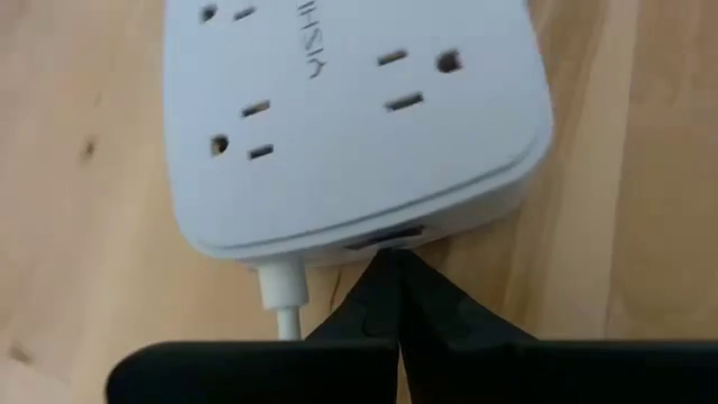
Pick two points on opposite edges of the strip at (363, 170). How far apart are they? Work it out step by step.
Actual size ~ 9.1 cm
Endpoints: (168, 170), (533, 170)
Size in the image = 533 - 168 = 365 px
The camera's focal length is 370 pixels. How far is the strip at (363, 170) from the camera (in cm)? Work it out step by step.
Depth = focal length * actual size / size in the image = 370 * 9.1 / 365 = 9.2 cm
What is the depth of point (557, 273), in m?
0.104
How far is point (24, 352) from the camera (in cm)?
15.4
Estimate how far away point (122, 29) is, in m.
0.186
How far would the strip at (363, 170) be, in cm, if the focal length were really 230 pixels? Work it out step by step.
Depth = focal length * actual size / size in the image = 230 * 9.1 / 365 = 5.7 cm
